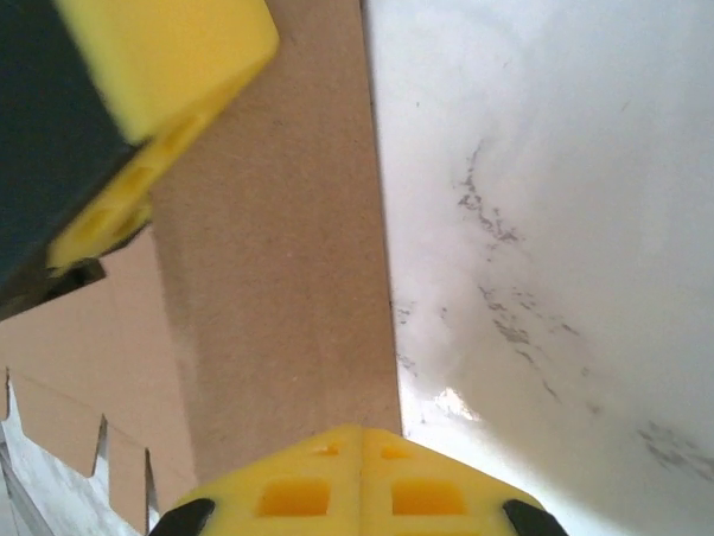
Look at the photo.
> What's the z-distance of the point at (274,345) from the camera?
98 millimeters
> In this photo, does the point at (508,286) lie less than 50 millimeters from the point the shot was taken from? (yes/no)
no
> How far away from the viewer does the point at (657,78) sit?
66 millimeters
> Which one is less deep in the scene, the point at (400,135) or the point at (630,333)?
the point at (630,333)
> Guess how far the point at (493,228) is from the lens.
87 millimeters
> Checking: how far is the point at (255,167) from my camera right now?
90 millimeters
